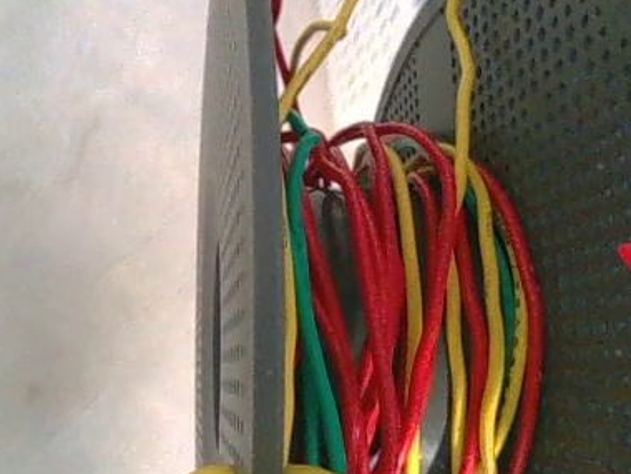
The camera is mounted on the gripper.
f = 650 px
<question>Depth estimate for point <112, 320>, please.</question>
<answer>roughly 0.301 meters</answer>
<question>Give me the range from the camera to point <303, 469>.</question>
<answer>roughly 0.087 meters</answer>
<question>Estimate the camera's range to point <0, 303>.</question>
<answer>roughly 0.272 meters</answer>
